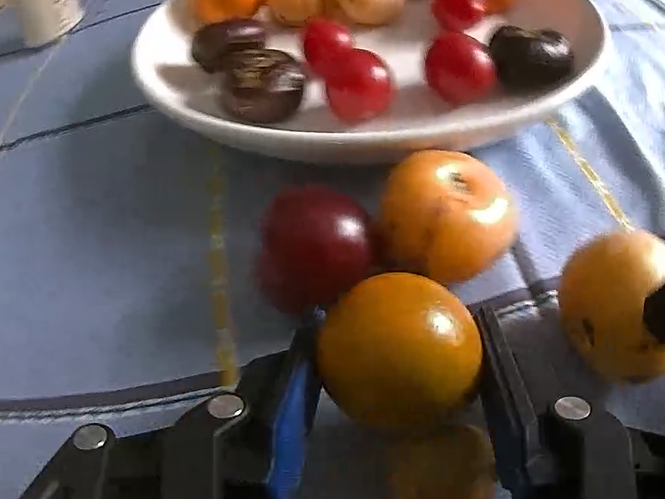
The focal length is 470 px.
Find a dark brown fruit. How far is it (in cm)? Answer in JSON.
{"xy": [261, 83], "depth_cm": 18.3}
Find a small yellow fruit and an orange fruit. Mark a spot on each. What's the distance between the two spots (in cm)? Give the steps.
Small yellow fruit: at (438, 476), depth ≈ 9.5 cm
Orange fruit: at (400, 346), depth ≈ 9.0 cm
Difference across the image ≈ 3.6 cm
Depth difference = 9.5 - 9.0 = 0.5 cm
Straight-line distance = sqrt(difference across the image^2 + depth difference^2) = sqrt(3.6^2 + 0.5^2) = 3.6 cm
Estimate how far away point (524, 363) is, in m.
0.093
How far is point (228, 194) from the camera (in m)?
0.183
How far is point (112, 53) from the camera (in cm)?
27.3
